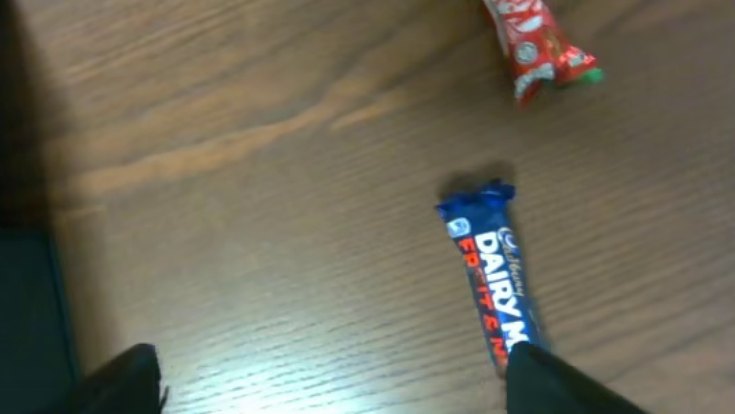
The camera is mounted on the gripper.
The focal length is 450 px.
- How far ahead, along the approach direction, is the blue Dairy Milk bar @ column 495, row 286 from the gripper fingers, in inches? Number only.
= 4.0
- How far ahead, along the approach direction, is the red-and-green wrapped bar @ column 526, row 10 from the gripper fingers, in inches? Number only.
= 5.9
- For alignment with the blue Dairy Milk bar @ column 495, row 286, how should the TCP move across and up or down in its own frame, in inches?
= right 3.0 / down 1.7
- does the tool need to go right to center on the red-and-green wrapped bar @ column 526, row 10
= Yes
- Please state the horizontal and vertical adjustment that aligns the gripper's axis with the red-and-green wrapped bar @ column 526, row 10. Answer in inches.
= right 3.5 / up 2.8
